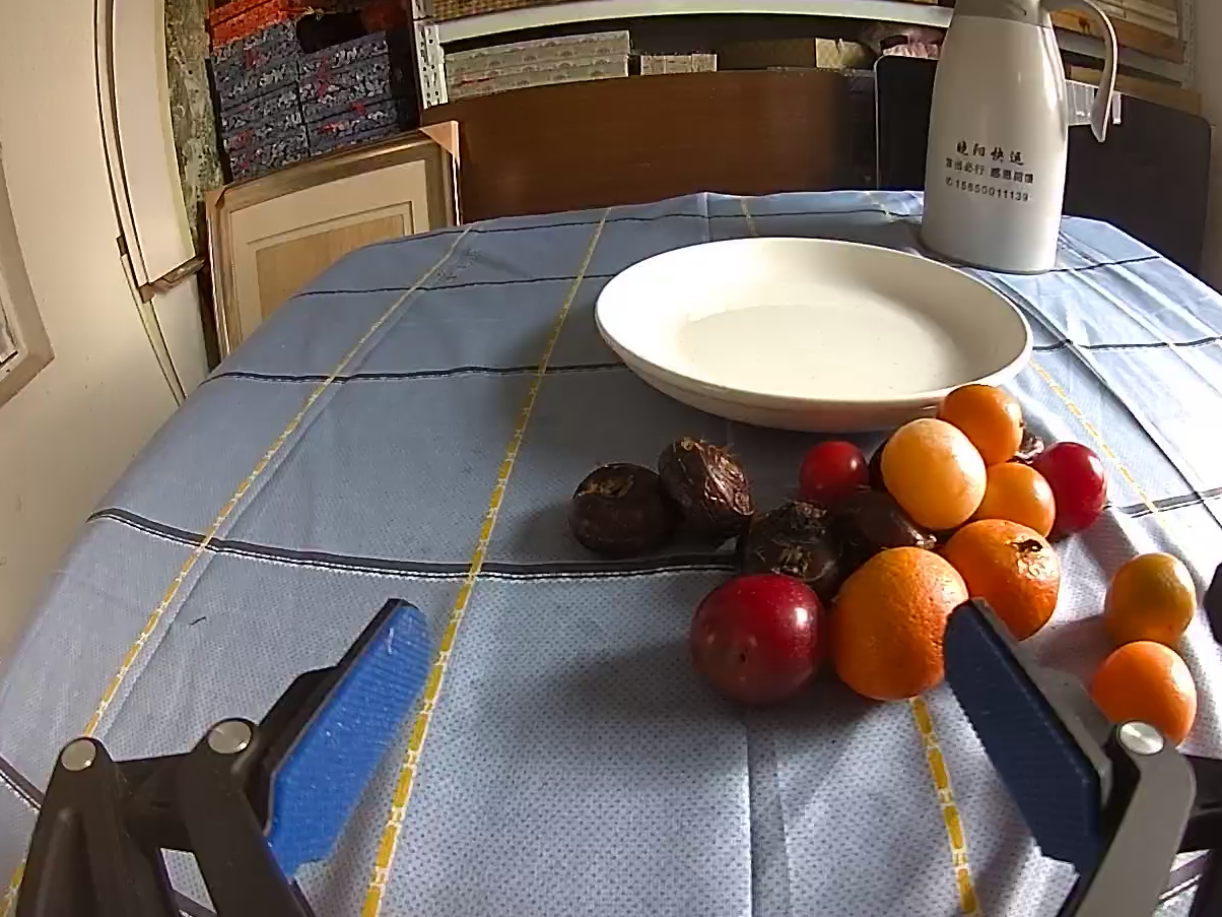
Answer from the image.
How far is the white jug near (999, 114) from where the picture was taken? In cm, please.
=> 44.1 cm
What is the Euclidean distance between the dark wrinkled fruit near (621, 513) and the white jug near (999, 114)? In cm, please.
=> 47.3 cm
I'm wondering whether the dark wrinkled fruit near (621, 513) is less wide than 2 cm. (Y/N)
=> N
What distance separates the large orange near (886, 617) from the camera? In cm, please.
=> 16.2 cm
